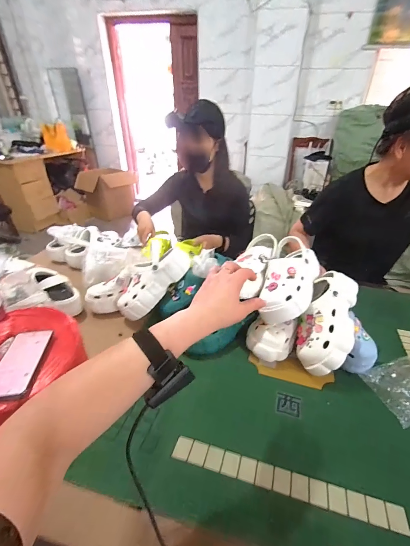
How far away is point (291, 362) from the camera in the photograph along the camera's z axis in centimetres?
67.2

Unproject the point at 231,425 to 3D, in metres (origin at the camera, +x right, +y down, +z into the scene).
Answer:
(0.057, 0.328, 0.545)

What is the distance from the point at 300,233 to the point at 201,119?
0.652 m

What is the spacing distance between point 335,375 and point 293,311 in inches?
8.32

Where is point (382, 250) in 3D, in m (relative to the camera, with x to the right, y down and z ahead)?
(0.768, -0.090, 1.145)

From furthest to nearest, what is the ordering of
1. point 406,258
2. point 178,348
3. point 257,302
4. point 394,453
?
1. point 406,258
2. point 394,453
3. point 257,302
4. point 178,348

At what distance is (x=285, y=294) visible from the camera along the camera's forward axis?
25.04 inches

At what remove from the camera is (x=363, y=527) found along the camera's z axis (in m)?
0.382

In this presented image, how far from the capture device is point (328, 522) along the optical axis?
38.8cm

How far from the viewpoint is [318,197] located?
1.198 meters

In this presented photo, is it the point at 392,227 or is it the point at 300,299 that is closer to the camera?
the point at 300,299

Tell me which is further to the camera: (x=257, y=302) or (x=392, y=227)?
(x=392, y=227)

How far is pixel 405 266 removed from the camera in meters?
1.850

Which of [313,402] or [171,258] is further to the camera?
[171,258]

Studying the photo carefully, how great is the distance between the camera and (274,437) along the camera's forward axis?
0.519 m

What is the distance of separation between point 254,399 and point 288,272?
1.037 feet

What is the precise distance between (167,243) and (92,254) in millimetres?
301

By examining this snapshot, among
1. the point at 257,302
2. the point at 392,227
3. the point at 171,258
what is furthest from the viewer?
the point at 392,227

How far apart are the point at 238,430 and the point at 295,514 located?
17.1cm

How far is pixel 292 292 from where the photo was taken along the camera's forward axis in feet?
2.083

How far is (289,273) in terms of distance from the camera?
2.193 feet

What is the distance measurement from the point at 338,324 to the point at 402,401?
0.216 meters

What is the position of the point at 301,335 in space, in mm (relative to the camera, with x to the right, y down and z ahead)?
(249, 164, 668)
